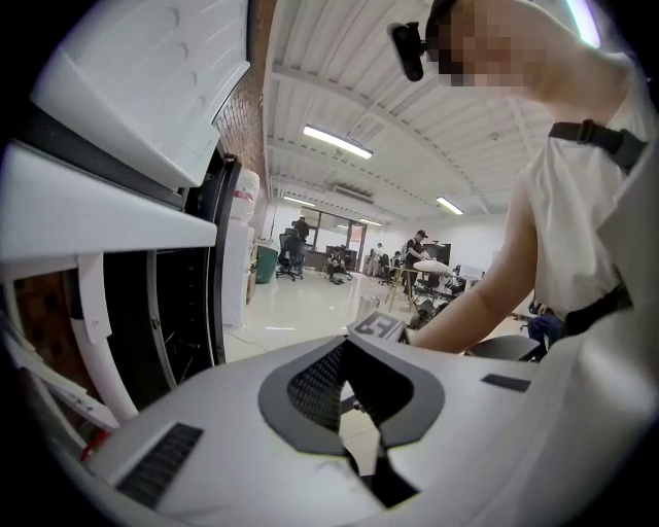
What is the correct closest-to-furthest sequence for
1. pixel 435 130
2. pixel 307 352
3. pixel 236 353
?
pixel 307 352
pixel 236 353
pixel 435 130

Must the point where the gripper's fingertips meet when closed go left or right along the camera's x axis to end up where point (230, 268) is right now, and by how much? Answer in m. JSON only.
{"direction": "left", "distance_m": 0.778}

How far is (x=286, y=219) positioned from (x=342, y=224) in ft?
4.85

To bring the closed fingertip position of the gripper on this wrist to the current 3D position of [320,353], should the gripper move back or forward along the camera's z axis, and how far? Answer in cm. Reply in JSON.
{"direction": "back", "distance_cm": 3.2}

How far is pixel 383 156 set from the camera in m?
2.39

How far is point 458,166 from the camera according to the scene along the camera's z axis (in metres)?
2.07

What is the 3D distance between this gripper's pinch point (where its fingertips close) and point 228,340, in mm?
1250

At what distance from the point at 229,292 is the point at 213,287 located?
0.60 m

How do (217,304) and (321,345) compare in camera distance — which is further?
(217,304)

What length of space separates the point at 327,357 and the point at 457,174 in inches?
136.08

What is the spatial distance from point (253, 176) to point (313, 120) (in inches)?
64.38

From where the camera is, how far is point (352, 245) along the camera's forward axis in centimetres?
408.8

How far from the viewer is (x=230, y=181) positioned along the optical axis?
493 millimetres

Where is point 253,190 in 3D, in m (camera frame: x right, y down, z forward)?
(-0.646, -0.521, 1.049)

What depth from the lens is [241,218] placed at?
3.391 ft

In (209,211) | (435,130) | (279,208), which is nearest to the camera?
(209,211)

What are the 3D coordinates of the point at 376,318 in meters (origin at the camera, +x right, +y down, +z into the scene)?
(0.060, 0.094, 0.228)

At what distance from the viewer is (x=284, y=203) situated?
385.7 cm

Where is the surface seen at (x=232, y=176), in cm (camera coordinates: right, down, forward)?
(-41.4, -32.2, 49.6)

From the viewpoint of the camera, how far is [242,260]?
1.02 metres

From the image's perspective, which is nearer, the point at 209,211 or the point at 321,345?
the point at 321,345

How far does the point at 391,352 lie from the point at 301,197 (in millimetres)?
4231

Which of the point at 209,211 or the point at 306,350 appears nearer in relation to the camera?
the point at 306,350

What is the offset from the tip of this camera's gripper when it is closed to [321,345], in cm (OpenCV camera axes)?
(-1.8, 0.1, -2.1)

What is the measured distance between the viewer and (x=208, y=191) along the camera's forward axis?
44.8 centimetres

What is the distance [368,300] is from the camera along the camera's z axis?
1808 millimetres

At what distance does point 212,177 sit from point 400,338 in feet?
2.43
